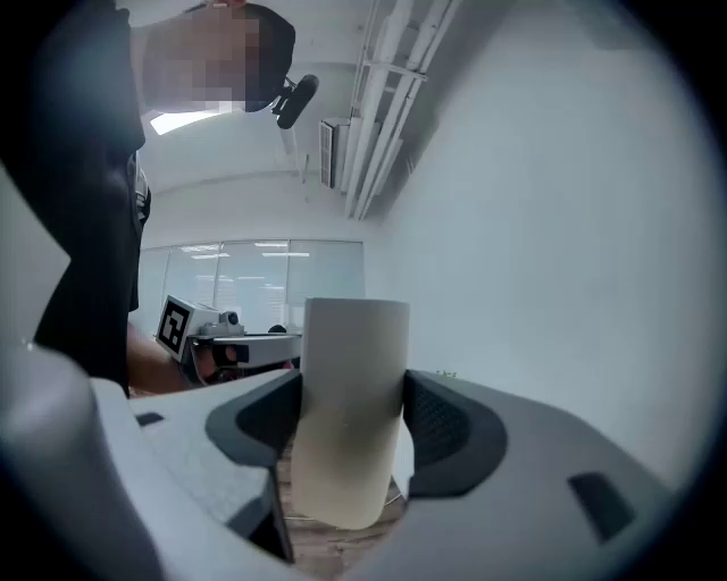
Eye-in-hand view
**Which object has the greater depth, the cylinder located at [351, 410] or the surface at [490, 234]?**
The surface at [490, 234] sits farther back.

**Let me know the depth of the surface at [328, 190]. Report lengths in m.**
I'd say 2.58 m.

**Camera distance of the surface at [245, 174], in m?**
Roughly 2.24 m from the viewpoint.

